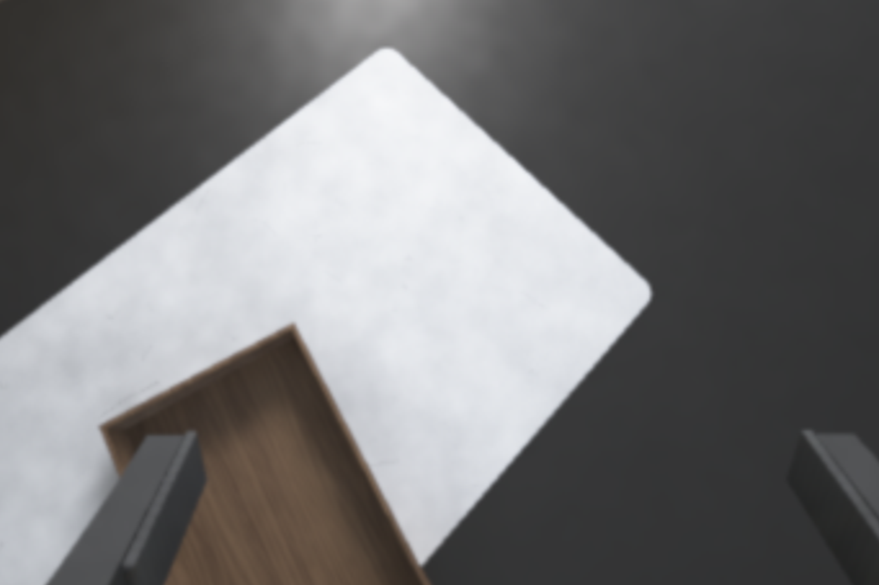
[INFO] measured fingertip distance to the tray near (282, 547): 0.293 meters
[INFO] point (385, 137) horizontal side vs hand: left
[INFO] required lateral move for point (212, 109): left
[INFO] fingertips to point (385, 137) along approach axis: 0.348 meters
[INFO] forward reach from the jaw tips to point (212, 109): 0.348 meters
